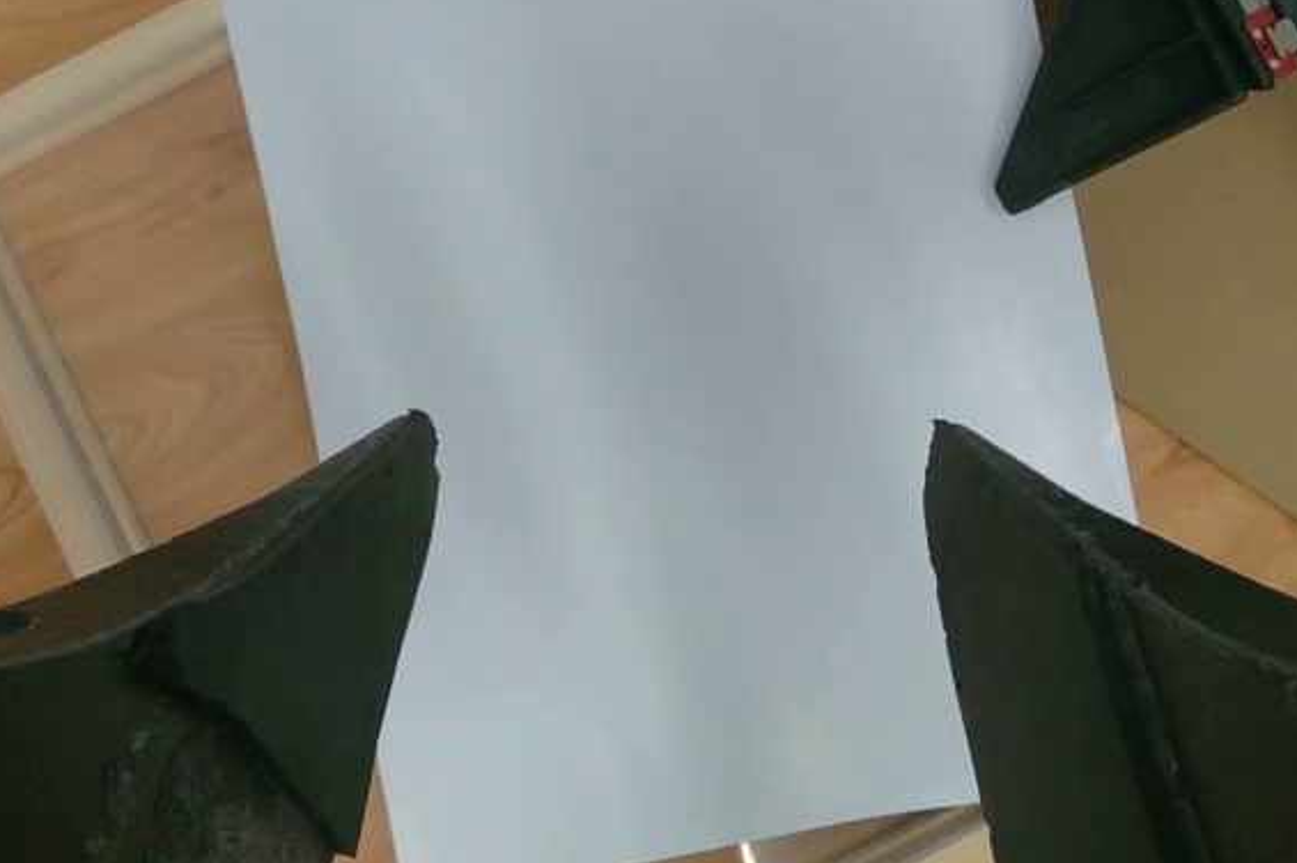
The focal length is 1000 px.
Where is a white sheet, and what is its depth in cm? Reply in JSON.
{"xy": [637, 53], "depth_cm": 36.5}
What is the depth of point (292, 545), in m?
0.094
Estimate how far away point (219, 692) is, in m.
0.079
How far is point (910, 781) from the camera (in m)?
0.372
